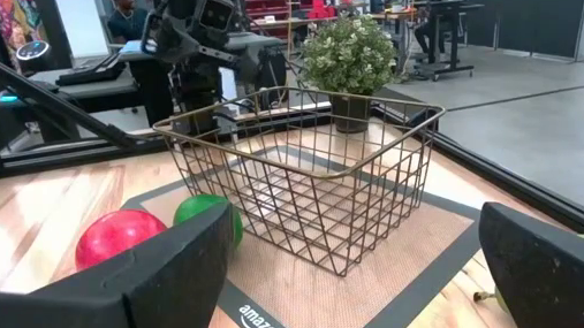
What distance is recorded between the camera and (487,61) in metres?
4.945

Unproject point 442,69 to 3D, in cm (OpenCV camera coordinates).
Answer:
(180.5, -112.8, 432.6)

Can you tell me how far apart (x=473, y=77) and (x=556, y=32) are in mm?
1278

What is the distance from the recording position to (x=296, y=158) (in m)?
0.638

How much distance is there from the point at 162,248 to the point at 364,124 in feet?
2.202

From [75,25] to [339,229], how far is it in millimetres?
4935

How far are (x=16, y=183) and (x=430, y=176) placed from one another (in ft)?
2.189

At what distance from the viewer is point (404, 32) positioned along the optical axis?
440.0 cm

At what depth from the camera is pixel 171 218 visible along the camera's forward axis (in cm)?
49.7

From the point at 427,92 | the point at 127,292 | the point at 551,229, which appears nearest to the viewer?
the point at 127,292

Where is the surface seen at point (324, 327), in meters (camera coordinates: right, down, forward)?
(0.027, 0.133, 0.307)

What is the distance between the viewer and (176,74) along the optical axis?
2.218 ft

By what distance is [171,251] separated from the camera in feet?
0.247

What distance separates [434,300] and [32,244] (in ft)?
1.506

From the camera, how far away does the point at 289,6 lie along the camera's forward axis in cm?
449.5

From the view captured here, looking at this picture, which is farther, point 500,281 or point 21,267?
point 21,267

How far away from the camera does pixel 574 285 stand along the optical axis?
0.068m

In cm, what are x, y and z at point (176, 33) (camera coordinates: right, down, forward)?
(-15.0, -17.1, 50.2)

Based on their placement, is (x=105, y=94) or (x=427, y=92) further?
(x=427, y=92)

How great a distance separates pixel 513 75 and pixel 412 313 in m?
4.910

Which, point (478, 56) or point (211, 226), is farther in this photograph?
point (478, 56)

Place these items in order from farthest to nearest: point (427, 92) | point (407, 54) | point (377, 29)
point (407, 54) > point (427, 92) > point (377, 29)

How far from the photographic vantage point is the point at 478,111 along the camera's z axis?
3.390 m
